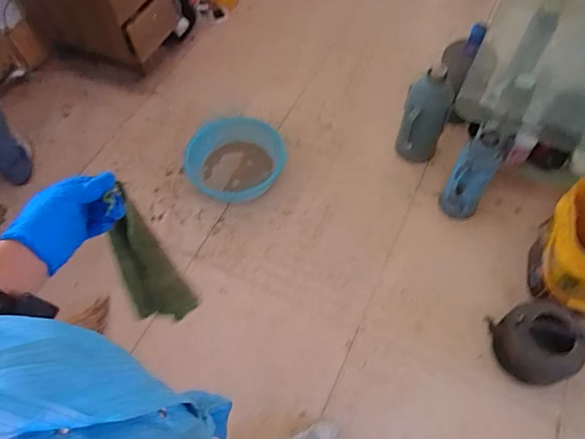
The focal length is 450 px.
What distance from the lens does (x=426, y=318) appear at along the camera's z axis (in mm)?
1477

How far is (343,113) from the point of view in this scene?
78.33 inches

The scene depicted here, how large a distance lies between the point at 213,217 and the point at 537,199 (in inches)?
47.94

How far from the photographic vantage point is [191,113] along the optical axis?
2.01 meters

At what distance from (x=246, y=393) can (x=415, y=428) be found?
19.53 inches

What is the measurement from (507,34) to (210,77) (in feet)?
4.14

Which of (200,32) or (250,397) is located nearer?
(250,397)

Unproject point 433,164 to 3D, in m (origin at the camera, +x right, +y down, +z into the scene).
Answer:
(0.563, -0.219, 1.819)

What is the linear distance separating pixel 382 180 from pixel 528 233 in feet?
1.86

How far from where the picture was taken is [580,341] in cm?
120.6

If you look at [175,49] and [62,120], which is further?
[175,49]

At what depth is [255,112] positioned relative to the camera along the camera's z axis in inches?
76.87

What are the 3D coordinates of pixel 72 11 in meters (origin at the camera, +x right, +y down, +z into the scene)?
(-0.895, -0.847, 1.847)

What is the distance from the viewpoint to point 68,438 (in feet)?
0.70

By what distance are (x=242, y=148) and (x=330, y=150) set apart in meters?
0.37

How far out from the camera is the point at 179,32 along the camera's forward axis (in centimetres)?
219.3

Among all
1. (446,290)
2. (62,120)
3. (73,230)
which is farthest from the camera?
(62,120)

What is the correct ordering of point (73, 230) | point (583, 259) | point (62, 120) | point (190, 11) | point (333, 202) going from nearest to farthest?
point (73, 230) < point (583, 259) < point (333, 202) < point (62, 120) < point (190, 11)

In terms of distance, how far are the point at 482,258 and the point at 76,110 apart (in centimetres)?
180.5

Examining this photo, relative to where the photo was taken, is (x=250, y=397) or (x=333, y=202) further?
(x=333, y=202)

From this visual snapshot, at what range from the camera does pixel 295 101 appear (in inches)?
78.79

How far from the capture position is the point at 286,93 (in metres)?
2.02

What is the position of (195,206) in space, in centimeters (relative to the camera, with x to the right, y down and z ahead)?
(-36.5, -5.0, 171.8)
